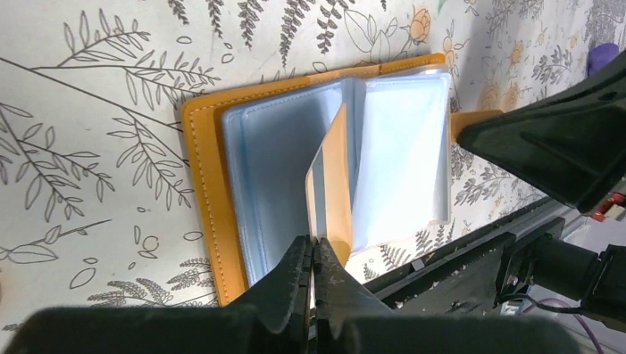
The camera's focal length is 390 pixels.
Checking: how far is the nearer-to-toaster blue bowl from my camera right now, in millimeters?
I don't see the nearer-to-toaster blue bowl anywhere in the frame.
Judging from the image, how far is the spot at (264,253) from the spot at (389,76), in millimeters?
106 millimetres
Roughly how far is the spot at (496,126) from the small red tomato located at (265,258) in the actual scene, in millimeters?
This image doesn't seem to have a small red tomato in it.
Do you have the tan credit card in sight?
yes
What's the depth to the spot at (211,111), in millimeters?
It's about 137 millimetres away.
